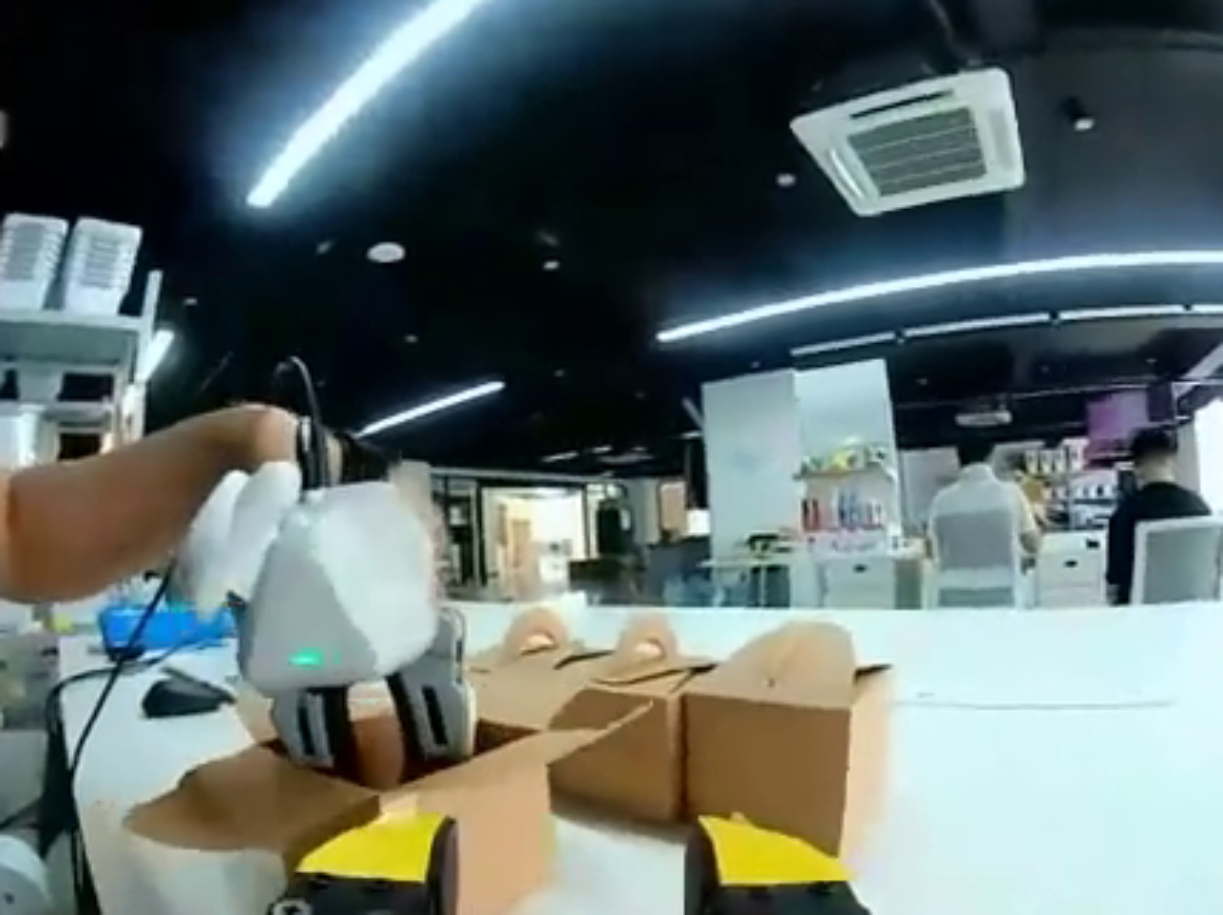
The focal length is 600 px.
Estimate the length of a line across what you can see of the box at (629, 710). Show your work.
Physical span ≈ 12.5 cm
Edge pixels: (612, 811), (645, 617)
Apparent span = √((645 - 612)² + (811 - 617)²) = 197 px
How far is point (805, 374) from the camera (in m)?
4.066
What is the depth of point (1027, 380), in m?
4.218
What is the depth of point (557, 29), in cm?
156.1
